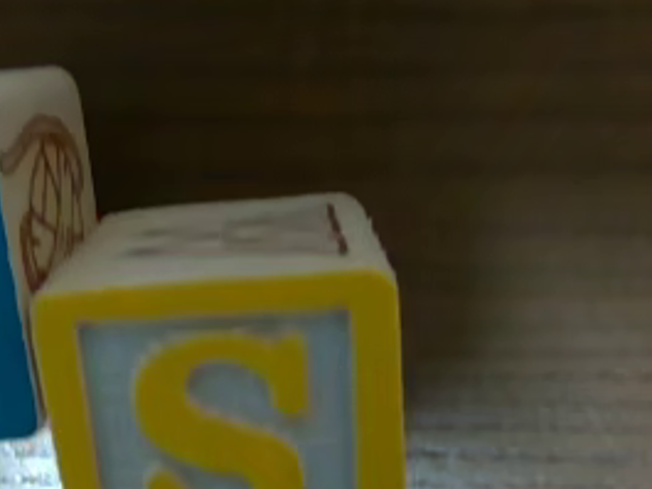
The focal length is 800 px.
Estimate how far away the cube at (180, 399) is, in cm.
6.6
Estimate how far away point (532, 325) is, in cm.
9.5
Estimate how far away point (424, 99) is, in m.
0.086
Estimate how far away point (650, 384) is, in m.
0.097
